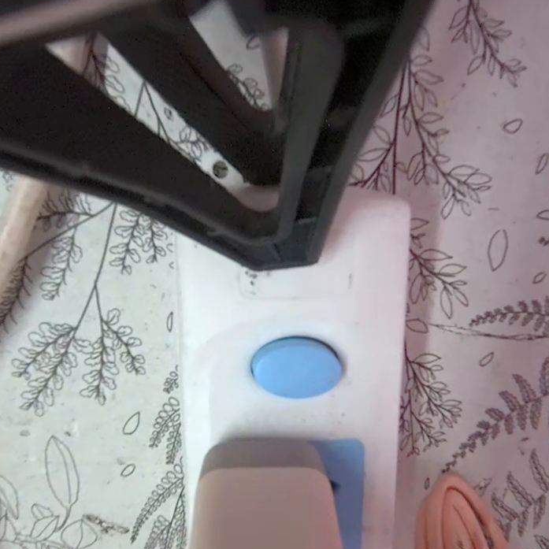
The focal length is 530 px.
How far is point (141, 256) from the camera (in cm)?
13.7
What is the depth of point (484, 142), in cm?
14.0
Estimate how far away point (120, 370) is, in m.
0.143
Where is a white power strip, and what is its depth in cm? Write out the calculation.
Pixel: (332, 303)
Endpoints: (183, 394), (398, 404)
Size in pixels = sqrt((398 - 183)^2 + (404 - 394)^2) = 215 px
True size: about 4.8 cm
Depth = focal length * true size / size in pixels = 530 * 4.8 / 215 = 11.8 cm
